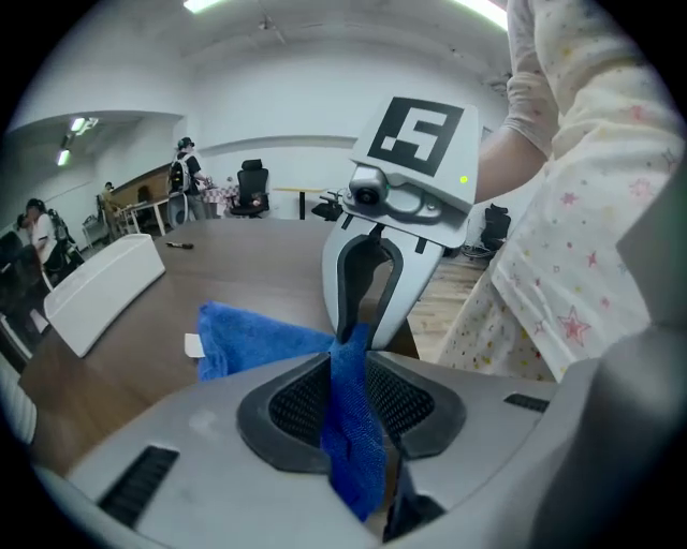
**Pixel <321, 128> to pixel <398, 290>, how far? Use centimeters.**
roughly 270 centimeters

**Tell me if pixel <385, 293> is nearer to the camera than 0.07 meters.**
No

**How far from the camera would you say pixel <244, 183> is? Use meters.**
About 2.07 meters from the camera.

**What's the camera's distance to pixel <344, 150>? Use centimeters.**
Approximately 203 centimeters.

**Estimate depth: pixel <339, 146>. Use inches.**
Roughly 79 inches from the viewpoint.

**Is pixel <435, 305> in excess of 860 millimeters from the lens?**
Yes

